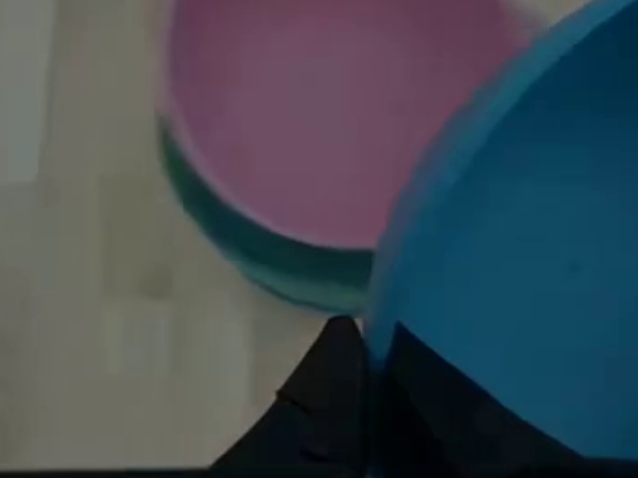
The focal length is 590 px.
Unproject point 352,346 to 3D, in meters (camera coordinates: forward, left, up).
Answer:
(0.090, -0.005, -0.016)

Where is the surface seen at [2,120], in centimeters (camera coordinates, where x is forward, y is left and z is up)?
(35.6, 19.4, 7.3)

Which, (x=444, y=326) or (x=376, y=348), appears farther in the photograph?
(x=444, y=326)

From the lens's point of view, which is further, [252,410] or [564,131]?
[252,410]

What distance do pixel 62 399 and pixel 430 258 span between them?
0.266 m

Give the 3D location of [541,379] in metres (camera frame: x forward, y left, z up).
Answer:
(0.136, -0.051, -0.032)

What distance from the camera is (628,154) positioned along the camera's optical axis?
128mm

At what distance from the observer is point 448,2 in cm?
25.7

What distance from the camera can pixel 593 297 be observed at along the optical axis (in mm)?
137

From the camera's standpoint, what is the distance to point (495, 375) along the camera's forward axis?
0.130 meters

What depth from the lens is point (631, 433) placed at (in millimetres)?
144

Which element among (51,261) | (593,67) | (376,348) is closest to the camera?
(376,348)

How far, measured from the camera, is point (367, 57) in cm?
26.4

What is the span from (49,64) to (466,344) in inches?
13.20

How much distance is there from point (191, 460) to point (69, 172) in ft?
0.584

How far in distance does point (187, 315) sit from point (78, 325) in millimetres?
62

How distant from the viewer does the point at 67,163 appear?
0.344 m

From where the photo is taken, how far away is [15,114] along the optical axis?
14.01 inches

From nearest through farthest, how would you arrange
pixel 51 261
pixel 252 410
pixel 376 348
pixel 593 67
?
1. pixel 376 348
2. pixel 593 67
3. pixel 252 410
4. pixel 51 261

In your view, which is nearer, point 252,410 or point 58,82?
point 252,410

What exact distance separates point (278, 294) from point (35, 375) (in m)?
0.141

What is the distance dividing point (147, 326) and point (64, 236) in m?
0.074

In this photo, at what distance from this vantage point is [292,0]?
254 mm
